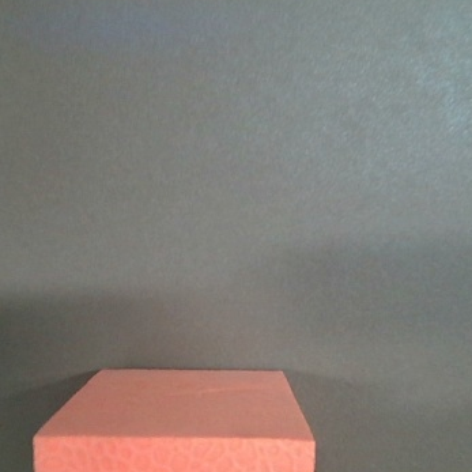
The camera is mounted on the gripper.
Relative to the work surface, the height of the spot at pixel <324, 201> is 0.00 m.
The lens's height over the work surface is 0.17 m.
